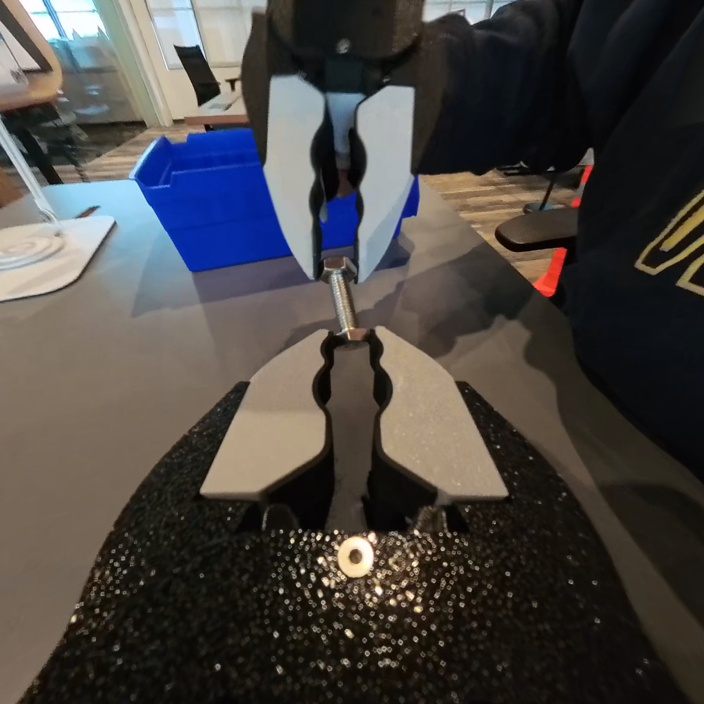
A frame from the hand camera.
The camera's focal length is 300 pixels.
1. How far off is the silver threaded bolt @ [343, 301] from whoever took this picture in cm?
Roughly 13.7 cm.
2. Identify the one closer to the camera: the point at [168, 360] or the point at [515, 206].
The point at [168, 360].
3. Compute the depth of the smooth table @ [152, 381] in camera coordinates. Report lengths in cm.
Roughly 23.2 cm.
4. Is the point at [340, 383] nearer the camera than the point at [285, 24] is?
No.
